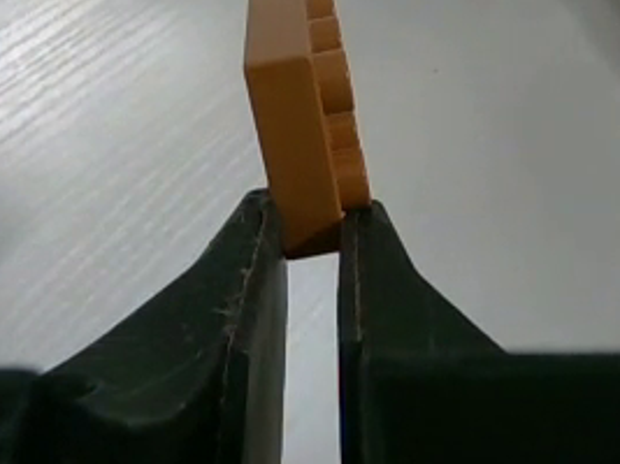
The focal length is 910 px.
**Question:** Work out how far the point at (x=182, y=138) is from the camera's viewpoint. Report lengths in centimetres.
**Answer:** 33.3

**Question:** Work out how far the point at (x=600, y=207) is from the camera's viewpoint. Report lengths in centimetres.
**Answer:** 44.7

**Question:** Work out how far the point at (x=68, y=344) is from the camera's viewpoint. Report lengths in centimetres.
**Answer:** 30.9

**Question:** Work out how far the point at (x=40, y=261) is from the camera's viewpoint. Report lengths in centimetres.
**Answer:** 30.6

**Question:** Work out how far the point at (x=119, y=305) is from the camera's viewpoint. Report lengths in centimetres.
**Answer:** 31.8

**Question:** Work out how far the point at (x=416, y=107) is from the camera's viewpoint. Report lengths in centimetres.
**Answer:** 39.1

